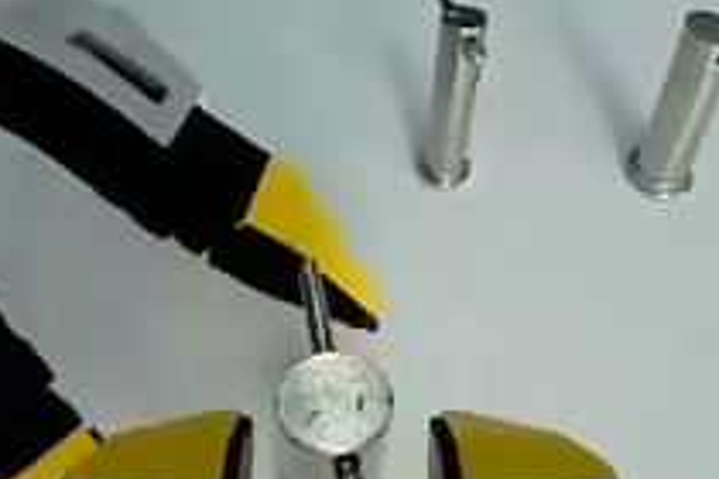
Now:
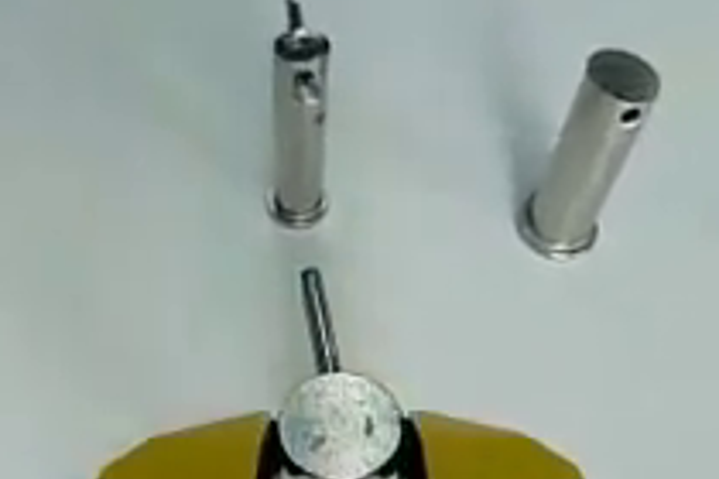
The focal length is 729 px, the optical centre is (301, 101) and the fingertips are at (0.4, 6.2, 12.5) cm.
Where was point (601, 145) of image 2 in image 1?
[698, 88]
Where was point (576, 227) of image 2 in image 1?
[679, 167]
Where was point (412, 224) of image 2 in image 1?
[539, 177]
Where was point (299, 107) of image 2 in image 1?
[461, 71]
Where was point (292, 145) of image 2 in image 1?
[441, 111]
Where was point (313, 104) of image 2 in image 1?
[473, 67]
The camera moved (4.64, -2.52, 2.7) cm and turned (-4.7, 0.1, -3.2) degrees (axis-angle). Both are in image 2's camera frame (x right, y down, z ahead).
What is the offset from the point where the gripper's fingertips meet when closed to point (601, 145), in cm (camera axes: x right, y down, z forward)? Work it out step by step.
Match in image 1: (698, 88)
Lens distortion: too large to triangulate
Estimated depth ≈ 17.3 cm
Right of the camera ≈ 7.6 cm
Down from the camera ≈ 1.1 cm
Offset = (right, down, depth) − fingertips = (7.6, 1.1, 17.3) − (0.4, 6.2, 12.5) = (7.2, -5.1, 4.8) cm
Between the fingers? no
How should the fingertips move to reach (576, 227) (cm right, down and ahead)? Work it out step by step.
Match in image 1: (679, 167)
Lens distortion: noticeable, but triangulation still works here
Corrected for the turn = (679, 167) rotated by (4.7, -0.1, 3.2) degrees = (673, 128)
Shift in y = 128 − 227 = -99 px
Pixels from centre = 128 − 101 = 27 px
Depth = (focal length × move down − pixels from centre × move ahead) ÷ shift = (729 × (-2.52) − 27 × 2.7) ÷ (-99) = (-1837.08 − 72.9) ÷ (-99) = -1909.98 ÷ (-99) = 19.3 cm
Right of the camera ≈ 7.8 cm
Down from the camera ≈ 3.6 cm
Offset = (right, down, depth) − fingertips = (7.8, 3.6, 19.3) − (0.4, 6.2, 12.5) = (7.4, -2.6, 6.8) cm
Between the fingers? no
